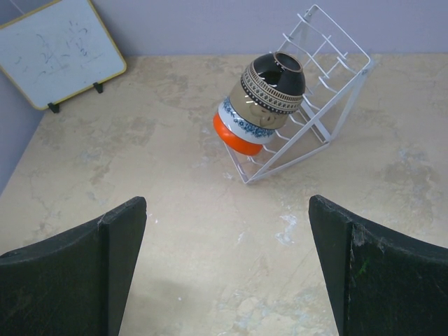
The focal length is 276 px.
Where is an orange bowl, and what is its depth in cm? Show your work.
Pixel: (235, 137)
Endpoints: (213, 121), (257, 154)
Span in pixels = sqrt((257 - 213)^2 + (154 - 121)^2) = 55 px
Real span ≈ 10.2 cm
Distance = focal length * real span / span in pixels = 276 * 10.2 / 55 = 51.2 cm
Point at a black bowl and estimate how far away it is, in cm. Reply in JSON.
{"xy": [280, 66], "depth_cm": 41.8}
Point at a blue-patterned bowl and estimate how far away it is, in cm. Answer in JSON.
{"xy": [246, 129], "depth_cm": 46.5}
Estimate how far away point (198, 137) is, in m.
0.652
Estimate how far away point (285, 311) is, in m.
0.468
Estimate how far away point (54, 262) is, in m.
0.077
